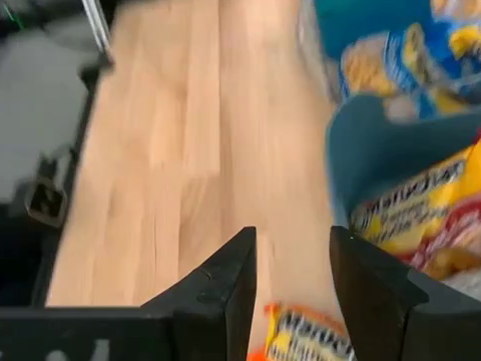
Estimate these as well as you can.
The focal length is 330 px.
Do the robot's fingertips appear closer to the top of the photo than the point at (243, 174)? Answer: No.
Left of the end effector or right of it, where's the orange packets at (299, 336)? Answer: Right.
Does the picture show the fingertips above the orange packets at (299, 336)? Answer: Yes.
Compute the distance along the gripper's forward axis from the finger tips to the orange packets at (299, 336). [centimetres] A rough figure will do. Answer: ~9 centimetres.
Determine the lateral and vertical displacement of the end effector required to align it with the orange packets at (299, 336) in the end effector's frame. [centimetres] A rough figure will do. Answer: Right by 1 centimetre; down by 13 centimetres.
